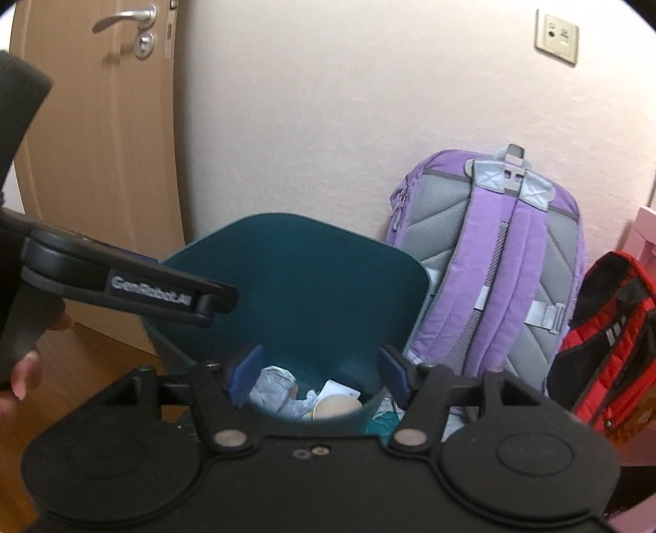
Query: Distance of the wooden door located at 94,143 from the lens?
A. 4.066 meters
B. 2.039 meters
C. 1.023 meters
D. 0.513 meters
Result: D.
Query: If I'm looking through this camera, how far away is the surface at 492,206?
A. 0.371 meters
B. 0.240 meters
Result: A.
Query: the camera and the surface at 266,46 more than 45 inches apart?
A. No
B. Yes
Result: A.
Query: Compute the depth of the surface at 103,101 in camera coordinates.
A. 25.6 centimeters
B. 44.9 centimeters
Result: B.
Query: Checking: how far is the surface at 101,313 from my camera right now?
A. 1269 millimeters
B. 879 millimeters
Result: B.
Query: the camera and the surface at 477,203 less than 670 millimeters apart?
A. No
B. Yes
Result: B.
